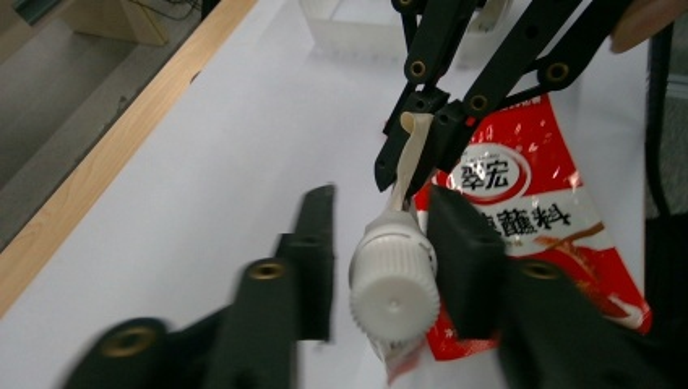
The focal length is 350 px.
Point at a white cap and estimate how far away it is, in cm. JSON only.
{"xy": [395, 297], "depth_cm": 7.4}
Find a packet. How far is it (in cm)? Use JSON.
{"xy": [515, 174], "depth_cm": 31.4}
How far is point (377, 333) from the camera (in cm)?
7.6
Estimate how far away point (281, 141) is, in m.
0.378
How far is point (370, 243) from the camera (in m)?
0.083
